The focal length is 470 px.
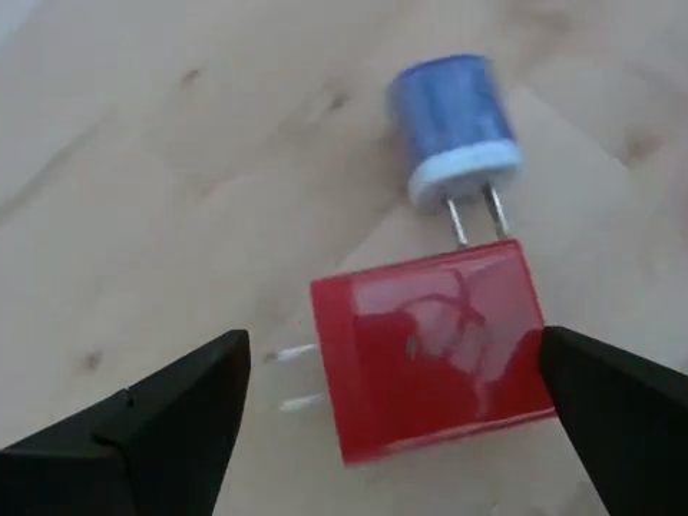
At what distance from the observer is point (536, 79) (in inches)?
6.05

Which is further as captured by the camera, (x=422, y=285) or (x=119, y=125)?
(x=119, y=125)

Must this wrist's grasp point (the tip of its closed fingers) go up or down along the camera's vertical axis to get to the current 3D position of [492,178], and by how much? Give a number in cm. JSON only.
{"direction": "up", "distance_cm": 4.3}

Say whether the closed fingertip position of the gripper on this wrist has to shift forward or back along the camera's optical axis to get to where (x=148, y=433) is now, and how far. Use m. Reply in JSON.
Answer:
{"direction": "back", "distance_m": 0.045}

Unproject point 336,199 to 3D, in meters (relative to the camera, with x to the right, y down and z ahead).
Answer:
(-0.002, -0.019, 0.149)

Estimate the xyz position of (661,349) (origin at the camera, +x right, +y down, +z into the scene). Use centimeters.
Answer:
(9.4, 2.7, 13.5)

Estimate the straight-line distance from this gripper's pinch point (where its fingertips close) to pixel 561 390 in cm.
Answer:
3.7

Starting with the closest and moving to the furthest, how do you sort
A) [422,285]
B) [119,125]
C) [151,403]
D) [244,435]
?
[151,403] → [422,285] → [244,435] → [119,125]

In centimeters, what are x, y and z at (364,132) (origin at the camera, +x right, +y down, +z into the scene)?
(0.7, -4.1, 15.3)

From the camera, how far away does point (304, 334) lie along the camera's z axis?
0.141m

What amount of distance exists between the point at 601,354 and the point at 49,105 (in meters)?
0.182

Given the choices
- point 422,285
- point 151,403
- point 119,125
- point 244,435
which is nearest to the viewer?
point 151,403

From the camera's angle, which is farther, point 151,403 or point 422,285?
point 422,285

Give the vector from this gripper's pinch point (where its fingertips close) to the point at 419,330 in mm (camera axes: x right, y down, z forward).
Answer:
(6, -3, 1)

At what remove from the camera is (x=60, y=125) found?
159 millimetres

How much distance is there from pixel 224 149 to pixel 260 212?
2.5cm

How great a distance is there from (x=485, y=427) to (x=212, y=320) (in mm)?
84

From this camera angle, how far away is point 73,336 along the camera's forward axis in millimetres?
144

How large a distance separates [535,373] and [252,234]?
3.59 inches

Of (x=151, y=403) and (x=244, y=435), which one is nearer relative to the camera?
(x=151, y=403)

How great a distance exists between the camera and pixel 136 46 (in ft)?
0.536

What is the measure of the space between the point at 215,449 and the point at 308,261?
2.75 inches

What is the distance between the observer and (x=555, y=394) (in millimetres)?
99

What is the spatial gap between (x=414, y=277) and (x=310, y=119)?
0.234 feet

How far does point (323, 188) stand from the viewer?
5.91 inches

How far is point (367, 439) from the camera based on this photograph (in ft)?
0.350

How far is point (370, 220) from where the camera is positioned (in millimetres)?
147
